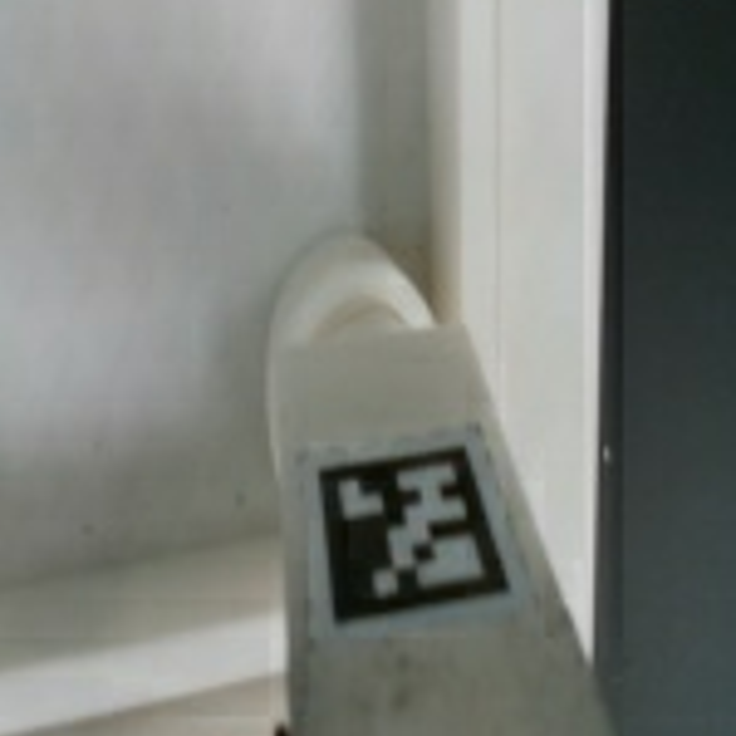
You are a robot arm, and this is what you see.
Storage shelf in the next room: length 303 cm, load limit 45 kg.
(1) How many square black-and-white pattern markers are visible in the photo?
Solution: One
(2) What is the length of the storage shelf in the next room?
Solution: 303 cm
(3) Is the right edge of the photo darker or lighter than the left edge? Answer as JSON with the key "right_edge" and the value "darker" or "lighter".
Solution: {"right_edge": "darker"}
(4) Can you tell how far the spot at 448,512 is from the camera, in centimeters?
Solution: I'd say 8.7 centimeters.
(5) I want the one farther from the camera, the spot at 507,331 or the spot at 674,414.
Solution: The spot at 674,414, I'd say.
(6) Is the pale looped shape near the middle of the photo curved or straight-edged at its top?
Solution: Curved
